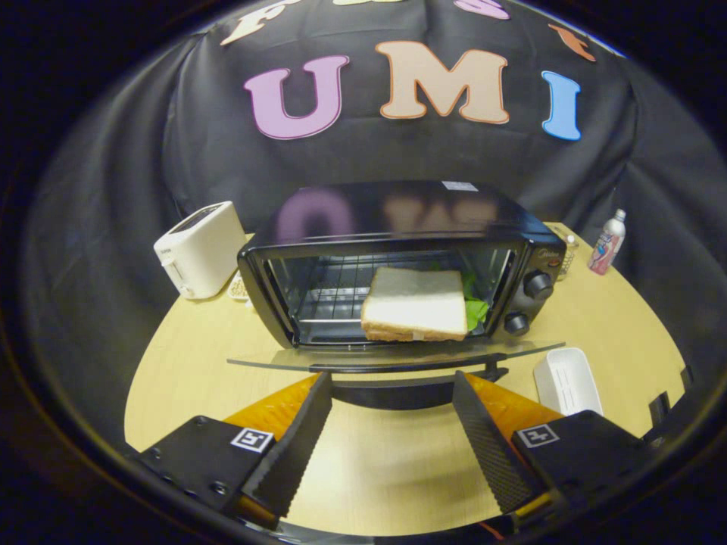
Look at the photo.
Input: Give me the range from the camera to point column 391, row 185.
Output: 0.347 m
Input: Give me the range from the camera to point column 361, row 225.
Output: 0.231 m
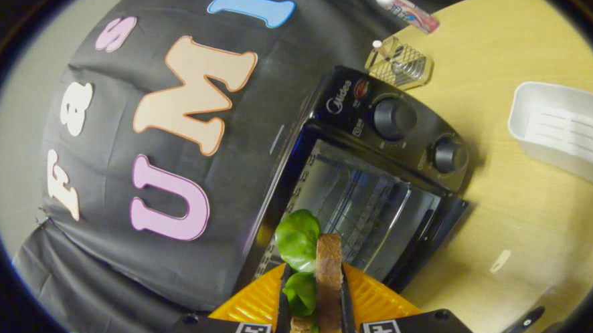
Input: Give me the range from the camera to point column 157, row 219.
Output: 0.641 m
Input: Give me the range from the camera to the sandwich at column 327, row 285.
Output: 0.099 m
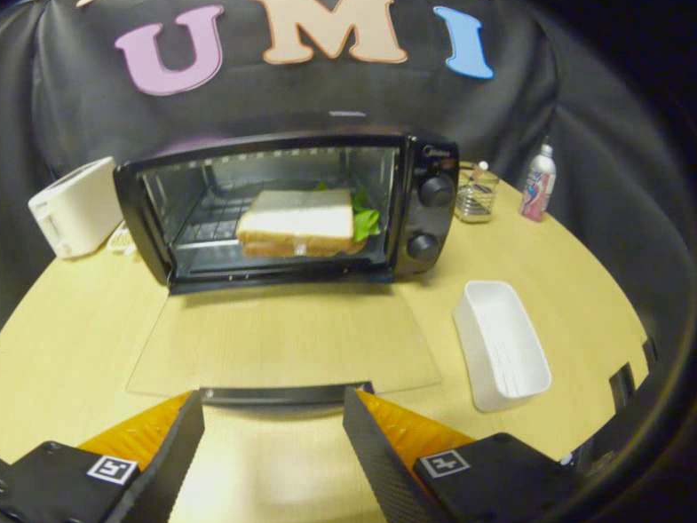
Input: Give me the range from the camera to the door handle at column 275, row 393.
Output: 0.197 m
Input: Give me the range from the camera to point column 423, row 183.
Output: 0.269 m
